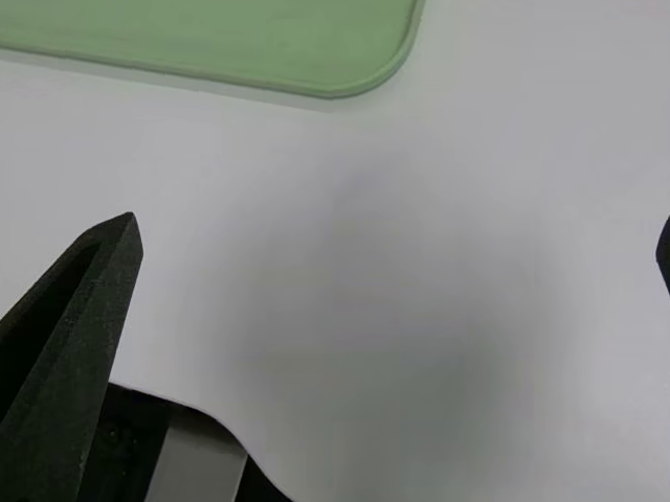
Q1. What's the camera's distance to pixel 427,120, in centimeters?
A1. It's 29.2 centimeters away.

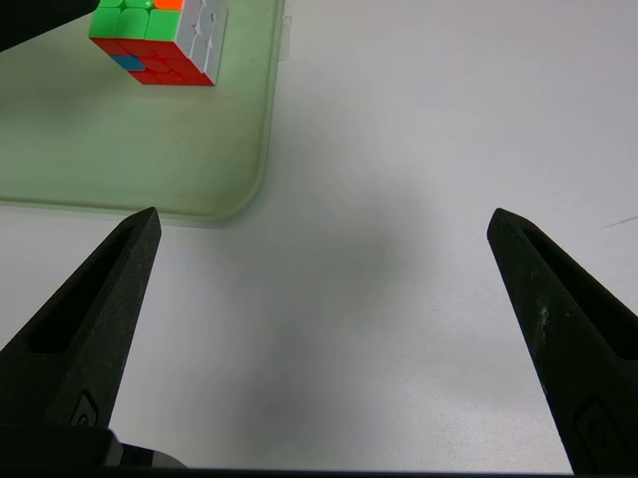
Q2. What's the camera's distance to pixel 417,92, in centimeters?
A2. It's 26.0 centimeters away.

